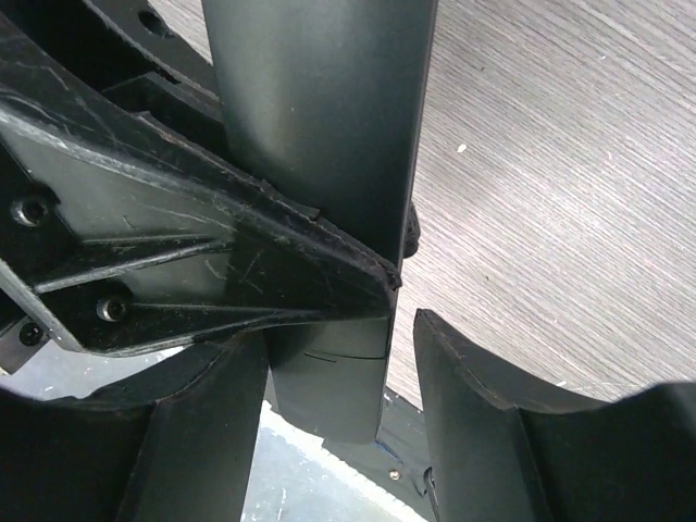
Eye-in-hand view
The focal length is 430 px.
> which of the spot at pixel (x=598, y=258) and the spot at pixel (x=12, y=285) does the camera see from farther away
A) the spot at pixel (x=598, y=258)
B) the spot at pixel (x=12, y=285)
A
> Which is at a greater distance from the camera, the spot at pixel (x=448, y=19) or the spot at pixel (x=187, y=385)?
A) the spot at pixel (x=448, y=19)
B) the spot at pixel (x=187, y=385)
A
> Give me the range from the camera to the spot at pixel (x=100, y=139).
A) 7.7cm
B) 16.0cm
A
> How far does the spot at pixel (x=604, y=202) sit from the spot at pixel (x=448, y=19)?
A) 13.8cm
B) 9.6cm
A
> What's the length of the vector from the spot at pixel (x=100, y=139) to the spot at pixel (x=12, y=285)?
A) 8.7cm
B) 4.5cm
B
